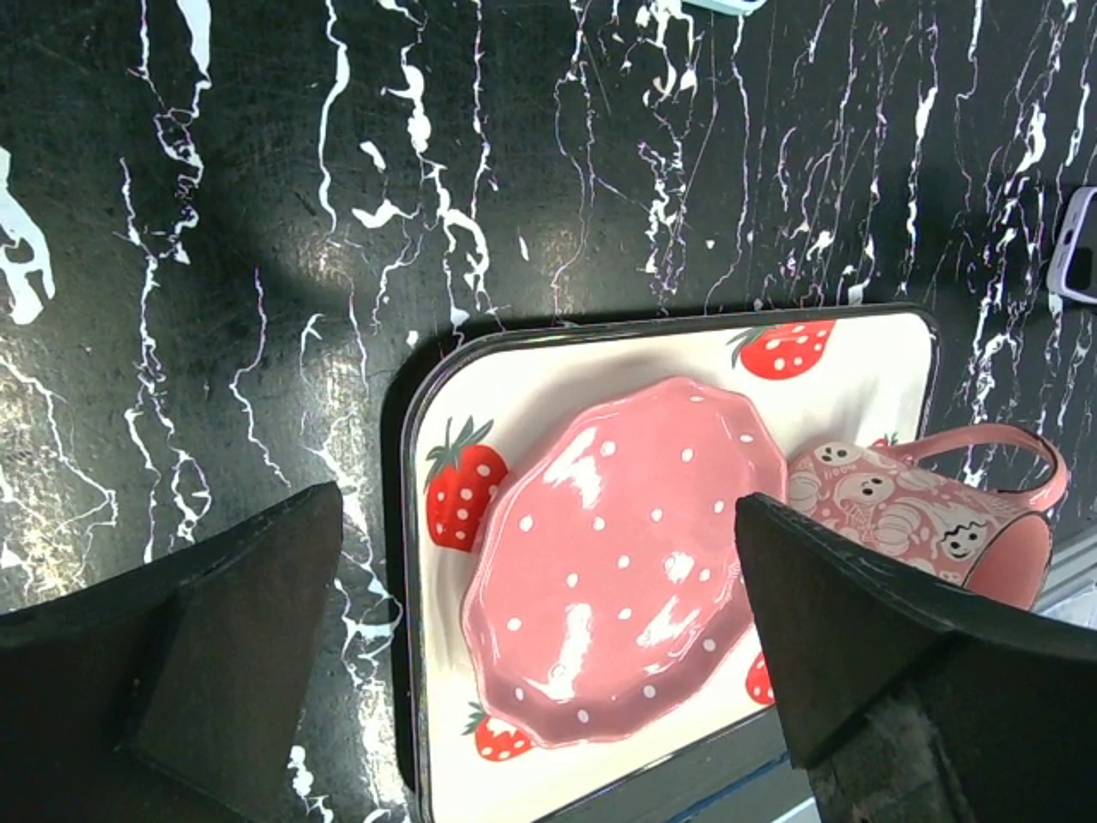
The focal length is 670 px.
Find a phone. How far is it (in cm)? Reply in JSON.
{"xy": [1060, 273], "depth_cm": 49.3}
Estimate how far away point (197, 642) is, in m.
0.088
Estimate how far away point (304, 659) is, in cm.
12.6
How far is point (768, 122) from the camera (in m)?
0.323
